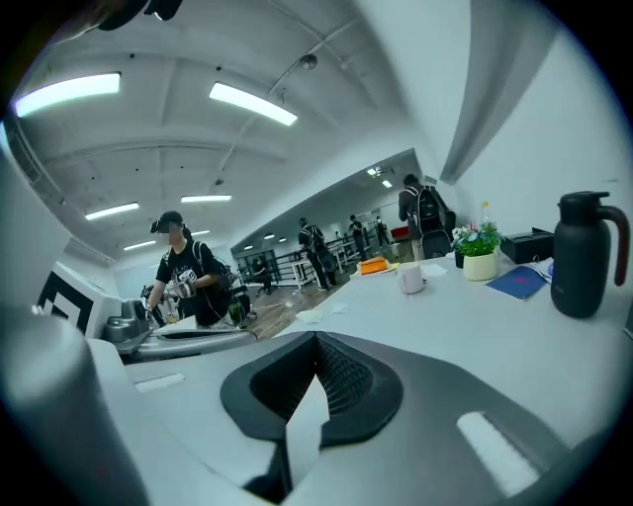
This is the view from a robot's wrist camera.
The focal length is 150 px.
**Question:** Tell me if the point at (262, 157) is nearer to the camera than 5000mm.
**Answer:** yes

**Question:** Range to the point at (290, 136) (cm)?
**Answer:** 227.5cm

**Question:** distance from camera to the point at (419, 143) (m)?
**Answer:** 1.569m

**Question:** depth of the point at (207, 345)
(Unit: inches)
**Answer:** 3.8in

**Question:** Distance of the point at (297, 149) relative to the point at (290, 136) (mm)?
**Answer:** 437mm

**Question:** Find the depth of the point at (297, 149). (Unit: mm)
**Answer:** 2703mm

